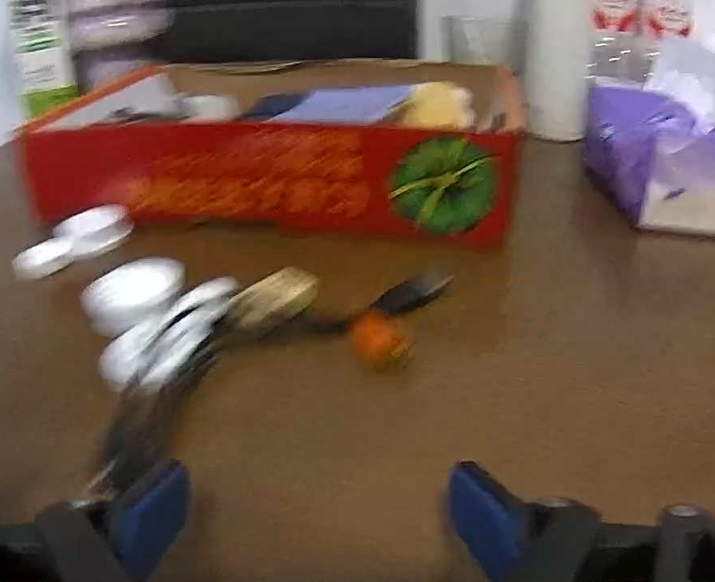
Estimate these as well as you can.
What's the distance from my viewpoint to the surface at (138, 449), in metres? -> 0.199 m
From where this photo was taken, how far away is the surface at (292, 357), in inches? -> 9.9 in
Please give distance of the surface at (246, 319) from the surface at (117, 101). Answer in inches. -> 12.3 in
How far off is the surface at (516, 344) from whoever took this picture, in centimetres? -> 25.9 cm
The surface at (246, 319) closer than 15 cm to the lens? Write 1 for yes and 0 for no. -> 0
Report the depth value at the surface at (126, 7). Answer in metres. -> 0.559 m
